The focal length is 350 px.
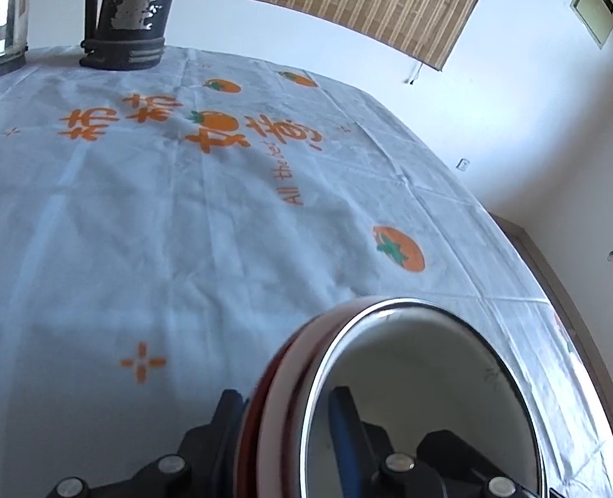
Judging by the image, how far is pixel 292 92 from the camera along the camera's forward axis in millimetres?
526

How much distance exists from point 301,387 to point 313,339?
18 mm

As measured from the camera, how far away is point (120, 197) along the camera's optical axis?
205 mm

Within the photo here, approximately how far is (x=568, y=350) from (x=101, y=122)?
1.778 ft

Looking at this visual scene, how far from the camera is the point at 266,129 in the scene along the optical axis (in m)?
0.361

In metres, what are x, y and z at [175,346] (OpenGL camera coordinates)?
(-0.060, -0.043, -0.145)

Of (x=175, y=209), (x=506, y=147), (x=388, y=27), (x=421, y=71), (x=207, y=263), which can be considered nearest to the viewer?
(x=207, y=263)

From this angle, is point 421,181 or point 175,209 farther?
point 421,181

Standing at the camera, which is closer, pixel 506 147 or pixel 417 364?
pixel 417 364

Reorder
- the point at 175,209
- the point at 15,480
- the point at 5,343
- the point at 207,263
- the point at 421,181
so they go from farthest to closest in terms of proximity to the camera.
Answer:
1. the point at 421,181
2. the point at 175,209
3. the point at 207,263
4. the point at 5,343
5. the point at 15,480

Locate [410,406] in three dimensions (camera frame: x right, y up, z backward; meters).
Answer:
(0.044, -0.064, -0.127)

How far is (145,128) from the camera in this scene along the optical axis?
0.927ft

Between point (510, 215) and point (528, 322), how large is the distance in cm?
308.4

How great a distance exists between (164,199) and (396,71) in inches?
78.49

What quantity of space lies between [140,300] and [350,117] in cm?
46.8

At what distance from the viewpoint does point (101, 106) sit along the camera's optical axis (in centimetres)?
29.5

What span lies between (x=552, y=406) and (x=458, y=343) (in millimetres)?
206

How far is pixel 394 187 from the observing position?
0.372m

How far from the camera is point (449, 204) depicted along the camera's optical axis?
0.413 m

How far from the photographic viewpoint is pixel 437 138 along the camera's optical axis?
2.180 m

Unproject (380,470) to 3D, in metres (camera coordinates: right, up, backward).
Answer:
(0.019, -0.052, -0.068)

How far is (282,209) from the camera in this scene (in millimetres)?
256

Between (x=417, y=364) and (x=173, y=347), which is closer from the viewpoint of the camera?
(x=417, y=364)
